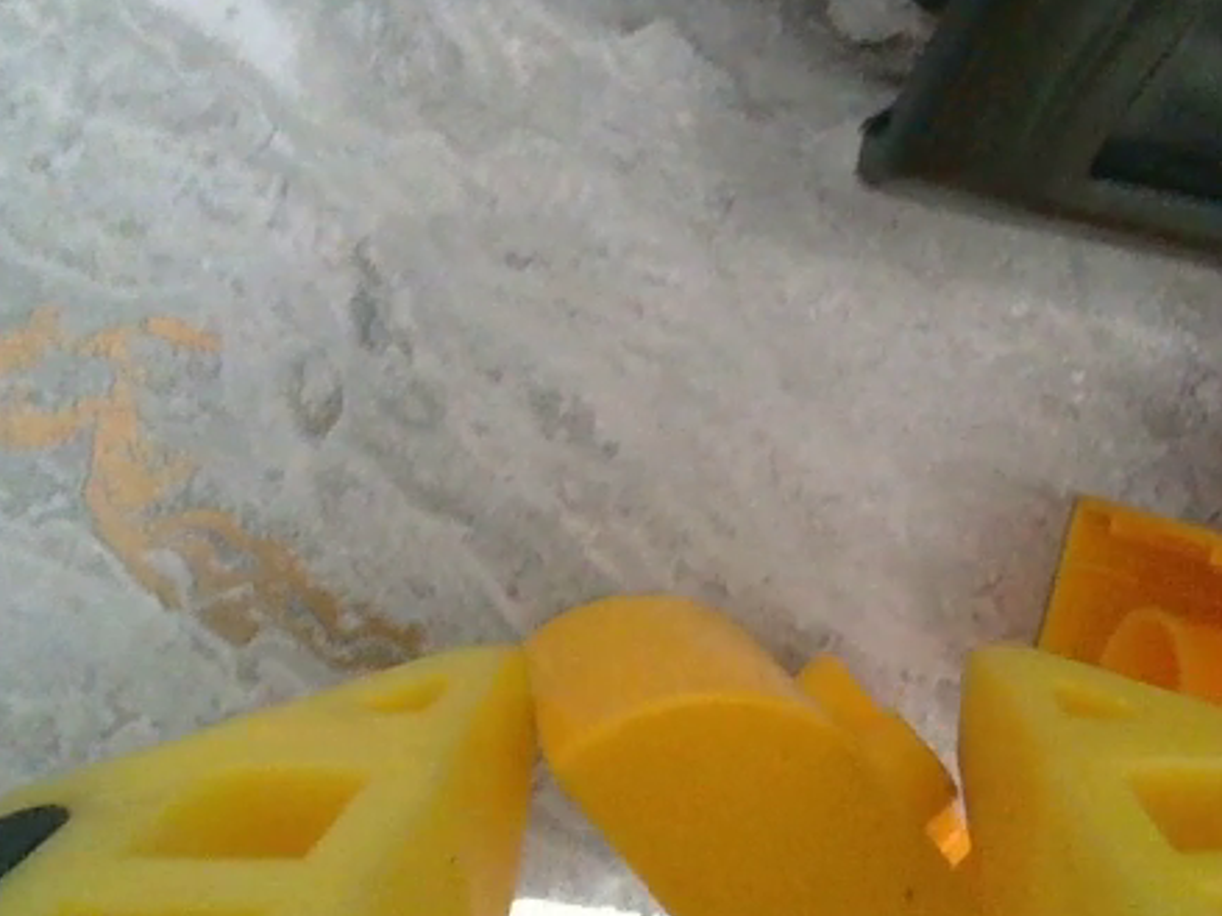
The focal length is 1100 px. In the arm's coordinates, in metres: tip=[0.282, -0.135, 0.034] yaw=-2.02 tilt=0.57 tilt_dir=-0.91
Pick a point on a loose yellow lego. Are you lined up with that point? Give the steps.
Loose yellow lego: at (1209, 622)
Going straight down, the gripper lands at: (744, 707)
Offset right in the picture ≈ 0.045 m
Offset up in the picture ≈ 0.005 m
Picture right, in the arm's axes = (cos(yaw), sin(yaw)) = (cos(-2.02), sin(-2.02)) = (-0.434, -0.901)
Picture up, in the arm's axes = (-sin(yaw), cos(yaw)) = (0.901, -0.434)
Move = offset right * picture right + offset up * picture up = 0.045 * (-0.434, -0.901) + 0.005 * (0.901, -0.434) = (-0.015, -0.043) m
New position = tip + move = (0.282, -0.135) + (-0.015, -0.043) = (0.267, -0.178) m
Length of the move = sqrt((-0.015)^2 + (-0.043)^2) = 0.046 m
Lined up (within 0.02 m)? 0.046 >= 0.02, so no
